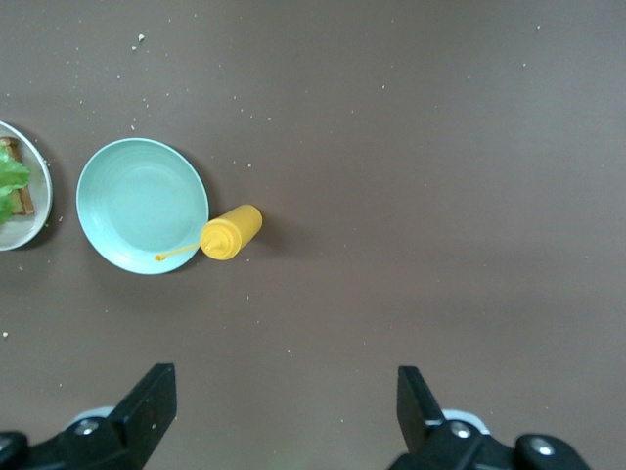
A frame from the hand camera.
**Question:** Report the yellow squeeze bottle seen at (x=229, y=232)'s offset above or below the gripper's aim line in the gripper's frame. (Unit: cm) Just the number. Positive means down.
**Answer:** -3.3

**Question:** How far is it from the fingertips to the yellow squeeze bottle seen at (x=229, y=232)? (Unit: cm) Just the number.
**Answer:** 28.9

